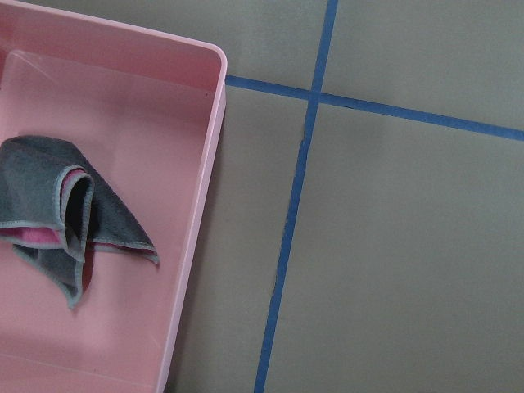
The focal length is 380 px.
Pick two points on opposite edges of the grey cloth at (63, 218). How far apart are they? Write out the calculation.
Actual size ≈ 11.0 cm
Edge pixels: (20, 255), (106, 182)
Apparent size = √((106 - 20)² + (255 - 182)²) = 113 px
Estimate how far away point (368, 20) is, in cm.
38.4
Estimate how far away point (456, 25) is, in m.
0.384
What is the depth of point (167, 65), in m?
0.337
